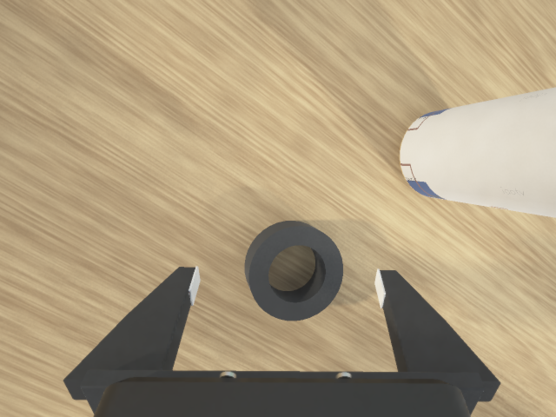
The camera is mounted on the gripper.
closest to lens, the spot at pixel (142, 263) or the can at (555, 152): the can at (555, 152)
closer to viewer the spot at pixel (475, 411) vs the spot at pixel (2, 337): the spot at pixel (2, 337)
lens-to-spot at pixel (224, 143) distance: 21 cm
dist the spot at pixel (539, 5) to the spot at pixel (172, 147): 25 cm
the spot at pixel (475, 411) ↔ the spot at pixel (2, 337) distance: 30 cm
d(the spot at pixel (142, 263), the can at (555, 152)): 19 cm
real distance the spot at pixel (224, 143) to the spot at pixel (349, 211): 8 cm
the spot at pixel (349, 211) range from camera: 23 cm
